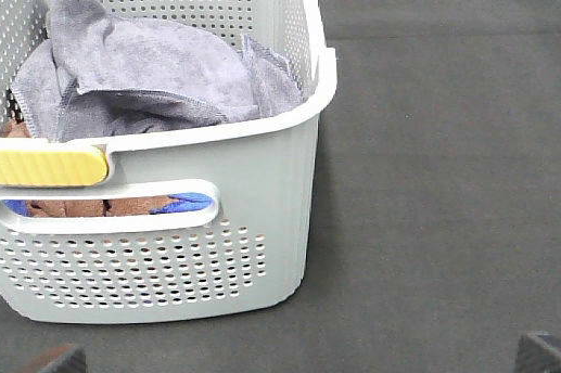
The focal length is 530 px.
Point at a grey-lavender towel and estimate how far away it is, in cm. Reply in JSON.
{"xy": [138, 71], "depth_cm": 51.1}
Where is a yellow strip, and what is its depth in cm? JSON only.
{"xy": [29, 164], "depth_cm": 25.9}
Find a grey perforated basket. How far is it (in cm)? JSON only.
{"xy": [170, 260], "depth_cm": 34.4}
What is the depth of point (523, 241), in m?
0.47
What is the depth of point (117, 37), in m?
0.53
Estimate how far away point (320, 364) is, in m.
0.39
